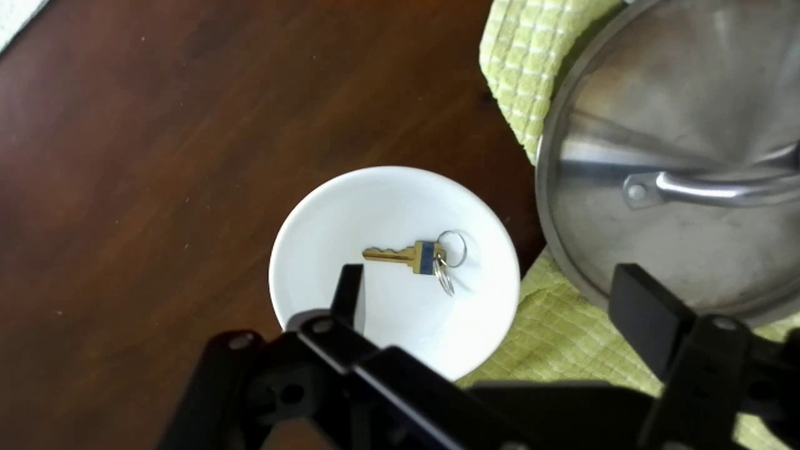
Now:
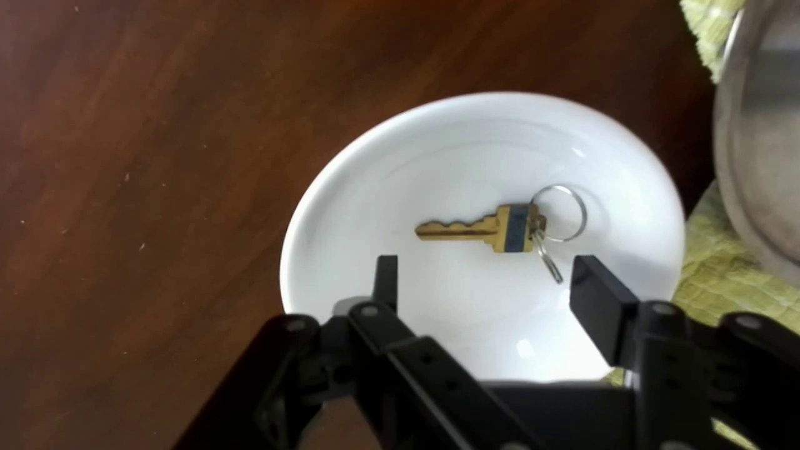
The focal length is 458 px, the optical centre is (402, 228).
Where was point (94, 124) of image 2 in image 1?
[175, 166]
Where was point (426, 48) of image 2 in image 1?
[373, 141]
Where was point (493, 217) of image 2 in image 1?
[412, 248]
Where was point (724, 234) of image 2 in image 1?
[558, 272]
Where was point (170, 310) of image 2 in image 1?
[194, 295]
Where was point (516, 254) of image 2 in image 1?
[427, 276]
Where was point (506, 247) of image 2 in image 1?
[421, 270]
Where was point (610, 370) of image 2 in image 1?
[481, 359]
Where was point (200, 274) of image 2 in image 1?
[219, 270]
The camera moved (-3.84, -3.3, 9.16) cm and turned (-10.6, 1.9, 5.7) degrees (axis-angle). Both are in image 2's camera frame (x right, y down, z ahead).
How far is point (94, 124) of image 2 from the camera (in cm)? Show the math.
Same point in image 1: (175, 166)
Lens distortion: small
With the camera's turn undone = (175, 166) rotated by (10.6, -1.9, -5.7) degrees = (137, 100)
Parallax in x = 137 − 94 = 43 px
Pixels from centre = 137 − 402 = -265 px
Depth = (focal length × move right − pixels from centre × move ahead) / parallax = (458 × (-3.84) − (-265) × 9.16) / 43 = (-1758.72 − (-2427.4)) / 43 = 668.68 / 43 = 15.6 cm
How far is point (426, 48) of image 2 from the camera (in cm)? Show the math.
Same point in image 1: (373, 141)
Lens distortion: small
With the camera's turn undone = (373, 141) rotated by (10.6, -1.9, -5.7) degrees = (342, 53)
Parallax in x = 342 − 426 = -84 px
Pixels from centre = 342 − 402 = -60 px
Depth = (focal length × move right − pixels from centre × move ahead) / parallax = (458 × (-3.84) − (-60) × 9.16) / (-84) = (-1758.72 − (-549.6)) / (-84) = -1209.12 / (-84) = 14.4 cm
